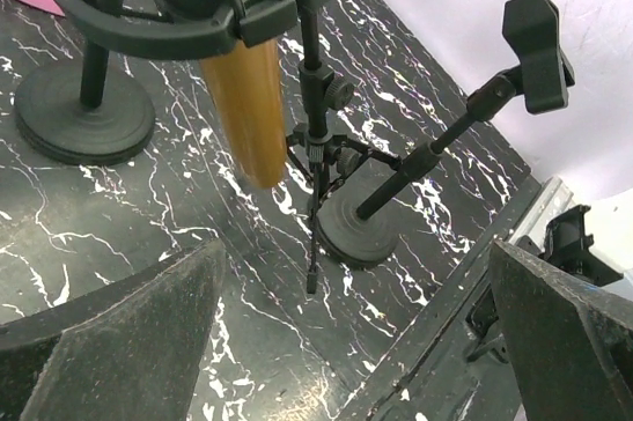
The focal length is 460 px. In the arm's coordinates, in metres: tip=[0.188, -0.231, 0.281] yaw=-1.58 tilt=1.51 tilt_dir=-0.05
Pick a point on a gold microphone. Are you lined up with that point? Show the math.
Gold microphone: pixel (243, 79)
Spot straight below the gripper: (173, 400)
Offset right in the image ≈ -0.045 m (measured parallel to the ground, though from here the point appears right of the landing spot)
Offset up in the image ≈ 0.076 m
Image right, in the arm's axes = (cos(yaw), sin(yaw)) = (cos(-1.58), sin(-1.58)) = (-0.009, -1.000)
Image up, in the arm's axes = (-sin(yaw), cos(yaw)) = (1.000, -0.009)
Move = offset right × image right + offset up × image up = -0.045 × (-0.009, -1.000) + 0.076 × (1.000, -0.009) = (0.076, 0.044) m
New position = tip + move = (0.188, -0.231) + (0.076, 0.044) = (0.264, -0.187) m
Distance to move = √(0.076² + 0.044²) = 0.088 m
Lined up (within 0.02 m)? 0.088 ≥ 0.02, so no
